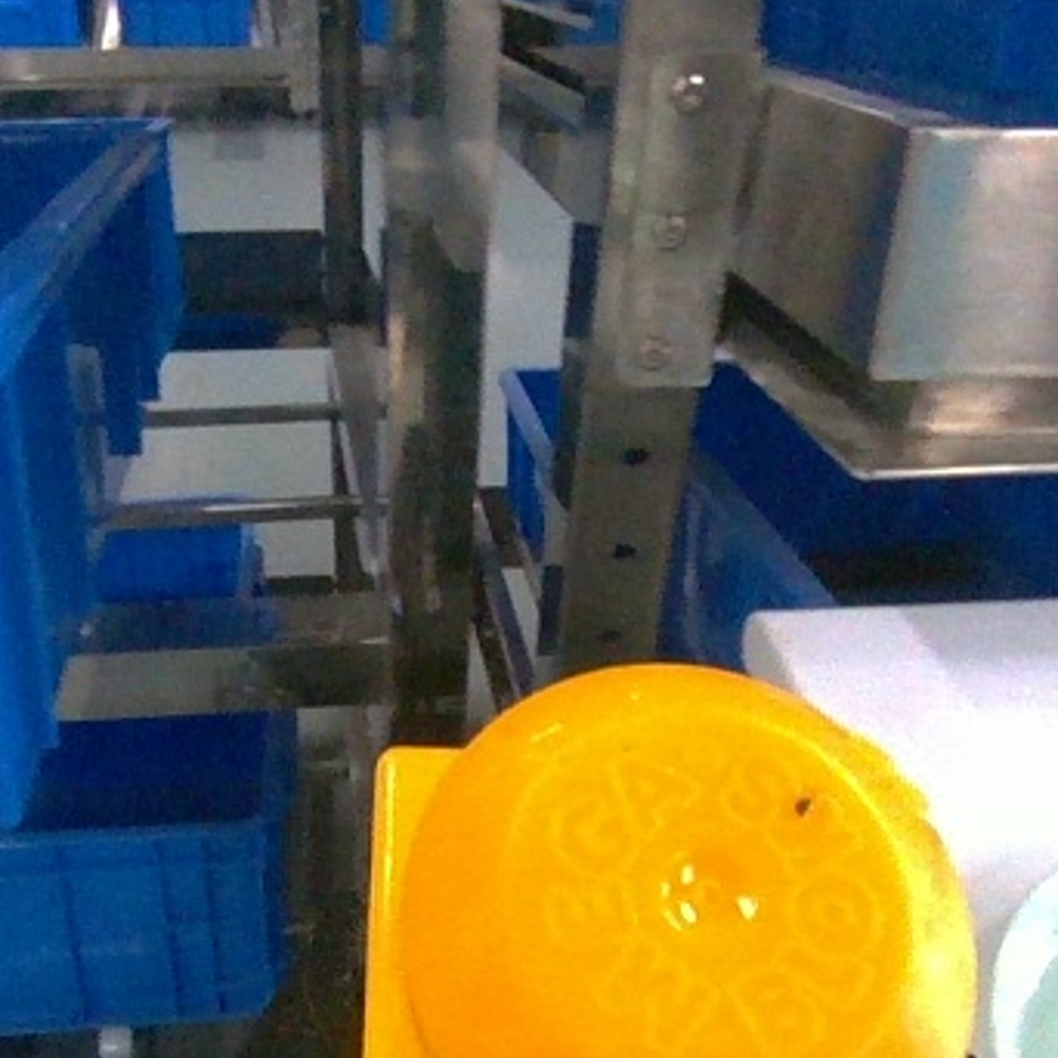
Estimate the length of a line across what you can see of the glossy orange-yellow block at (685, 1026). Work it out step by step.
Physical size ≈ 3.4 cm
Opposite edges: (366, 1012), (969, 1039)
Size in pixels = √((969 − 366)² + (1039 − 1012)²) = 604 px
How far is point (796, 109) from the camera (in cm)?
40.9
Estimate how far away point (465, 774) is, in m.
0.071
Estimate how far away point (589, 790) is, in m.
0.067
